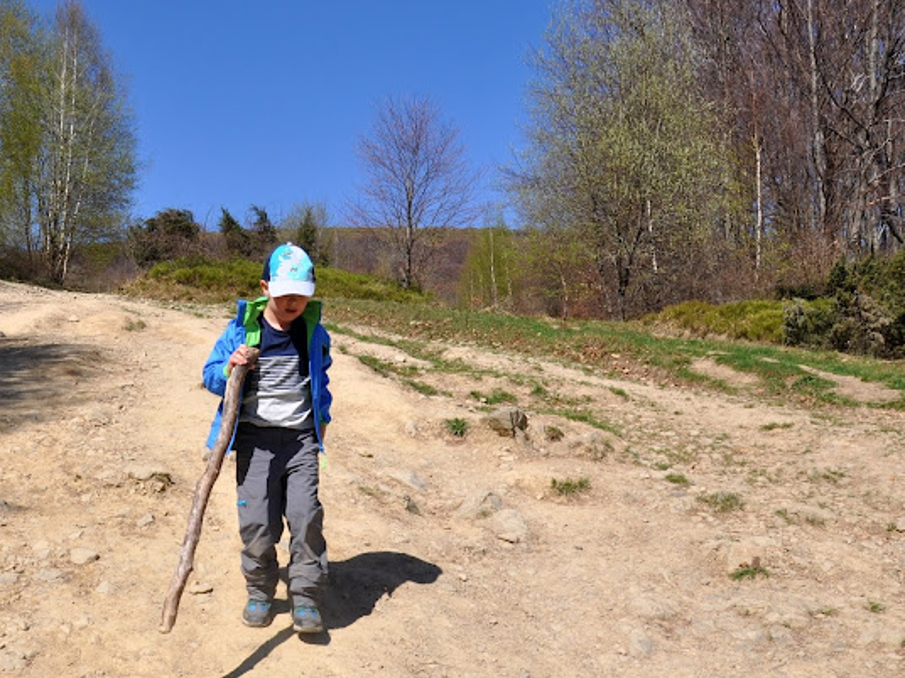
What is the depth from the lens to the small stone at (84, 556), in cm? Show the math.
Edges: (69, 556), (100, 556)
Real size parallel to the image plane ≈ 16.3 cm
Apparent size = 100 - 69 = 31 px
Focal length ≈ 790 px
Distance from the camera = focal length × real size / apparent size = 790 × 16.3 / 31 = 415.4 cm
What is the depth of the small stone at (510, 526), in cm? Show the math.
Edges: (486, 525), (528, 525)
Real size parallel to the image plane ≈ 30.7 cm
Apparent size = 528 - 486 = 42 px
Distance from the camera = focal length × real size / apparent size = 790 × 30.7 / 42 = 577.5 cm
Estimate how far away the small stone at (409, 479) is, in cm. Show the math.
Edges: (387, 470), (427, 488)
Real size parallel to the image plane ≈ 35.7 cm
Apparent size = √((427 - 387)² + (488 - 470)²) = 44 px
Distance from the camera = focal length × real size / apparent size = 790 × 35.7 / 44 = 641.0 cm
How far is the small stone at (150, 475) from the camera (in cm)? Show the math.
Edges: (127, 472), (171, 476)
Real size parallel to the image plane ≈ 29.5 cm
Apparent size = √((171 - 127)² + (476 - 472)²) = 44 px
Distance from the camera = focal length × real size / apparent size = 790 × 29.5 / 44 = 529.7 cm
